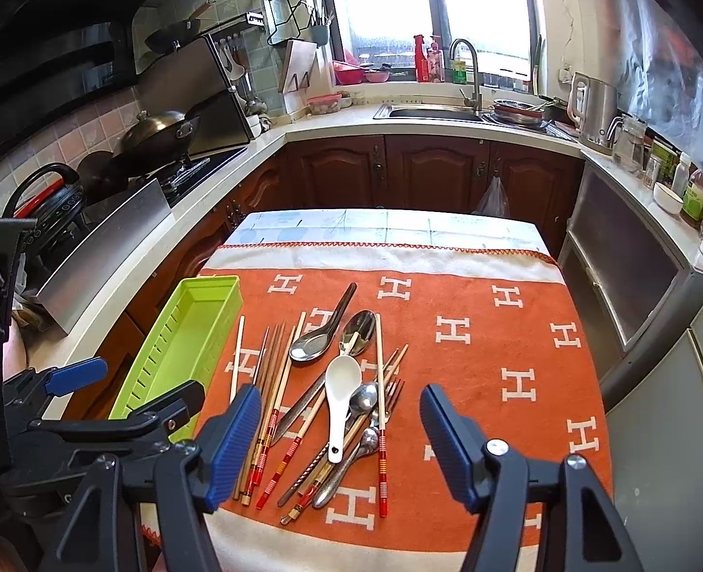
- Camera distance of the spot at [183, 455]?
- 6.5 cm
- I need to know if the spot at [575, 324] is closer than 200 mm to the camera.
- no
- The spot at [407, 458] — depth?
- 25.5 cm
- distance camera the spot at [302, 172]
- 105.2 cm
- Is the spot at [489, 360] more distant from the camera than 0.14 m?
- yes
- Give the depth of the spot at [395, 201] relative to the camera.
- 106.0 cm
